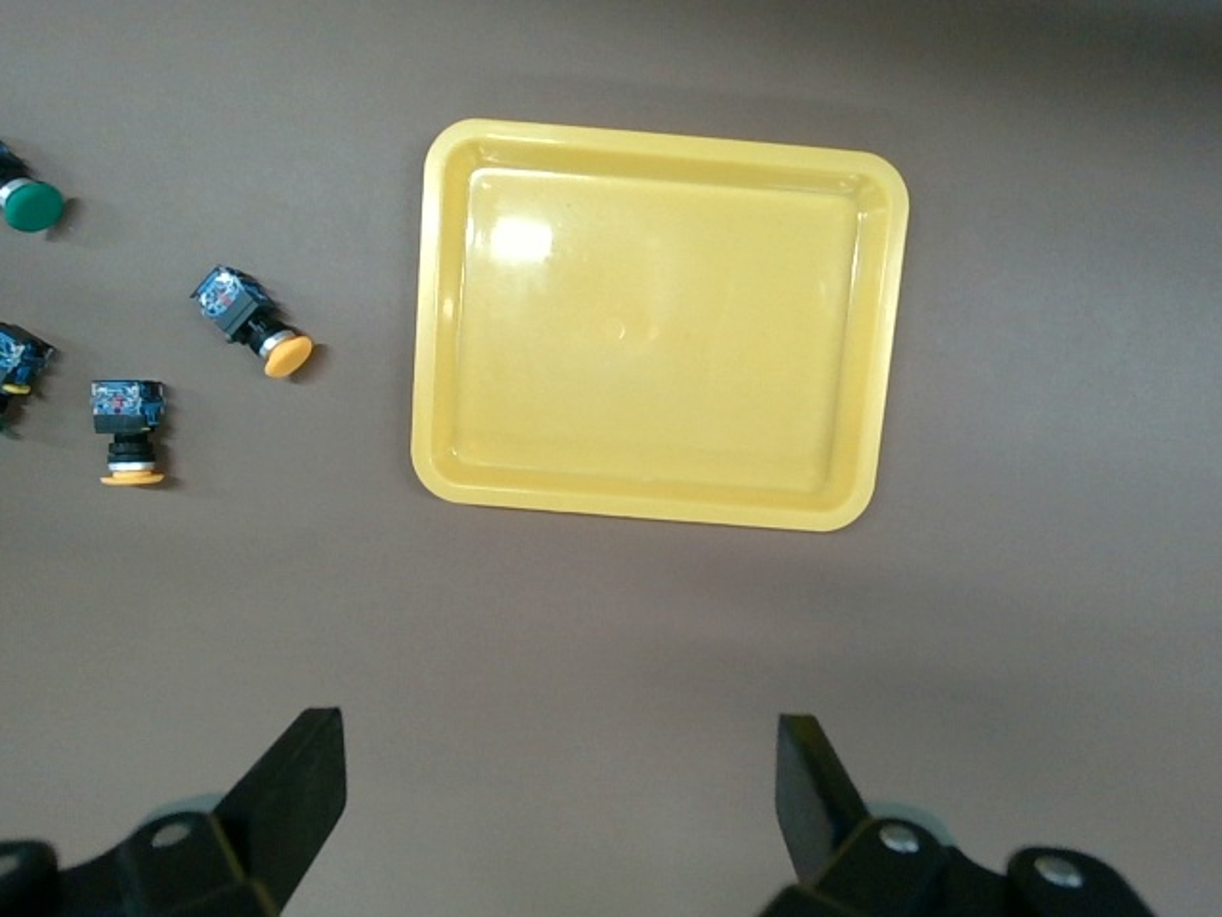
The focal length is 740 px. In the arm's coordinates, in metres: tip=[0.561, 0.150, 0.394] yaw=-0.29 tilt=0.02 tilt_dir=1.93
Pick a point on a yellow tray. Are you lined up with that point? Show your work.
Yellow tray: at (655, 319)
Where the gripper would land: (602, 491)
Gap right in the picture ~ 0.040 m
Gap up in the picture ~ 0.125 m
Picture right, in the arm's axes = (cos(yaw), sin(yaw)) = (cos(-0.29), sin(-0.29)) = (0.958, -0.286)
Picture up, in the arm's axes = (-sin(yaw), cos(yaw)) = (0.286, 0.958)
Move = gap right * picture right + gap up * picture up = 0.040 * (0.958, -0.286) + 0.125 * (0.286, 0.958) = (0.074, 0.108) m
New position = tip + move = (0.561, 0.150) + (0.074, 0.108) = (0.635, 0.258) m
Length of the move = sqrt(0.074**2 + 0.108**2) = 0.131 m
Lined up (within 0.02 m)? 0.131 >= 0.02, so no
